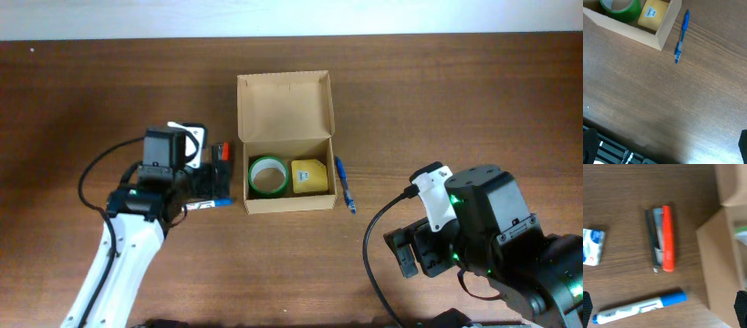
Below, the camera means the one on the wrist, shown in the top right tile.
In this image, the depth of the blue pen at pixel (681, 36) is roughly 38.5 cm.
To reach the box at pixel (630, 29), the hand has to go left.
To be level with the box at pixel (630, 29), the gripper must still advance 26.1 cm.
Laterally, the blue pen at pixel (681, 36) lies away from the gripper tips by 2.9 cm to the right.
